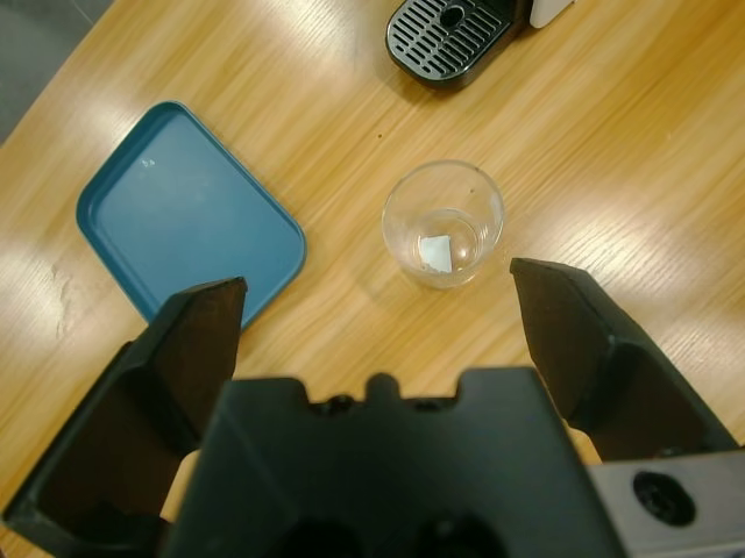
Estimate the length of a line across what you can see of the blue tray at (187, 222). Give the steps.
Real span ≈ 17.3 cm
Opposite edges: (123, 289), (246, 171)
Span in the image = √((246 − 123)² + (289 − 171)²) = 170 px
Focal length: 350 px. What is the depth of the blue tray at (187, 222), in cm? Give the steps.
Distance = focal length × real span / span in the image = 350 × 17.3 / 170 = 35.6 cm
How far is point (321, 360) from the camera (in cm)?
30.5
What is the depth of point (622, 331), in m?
0.073
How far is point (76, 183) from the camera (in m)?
0.377
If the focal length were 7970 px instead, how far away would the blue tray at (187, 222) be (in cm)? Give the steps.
Distance = focal length × real span / span in the image = 7970 × 17.3 / 170 = 811.1 cm
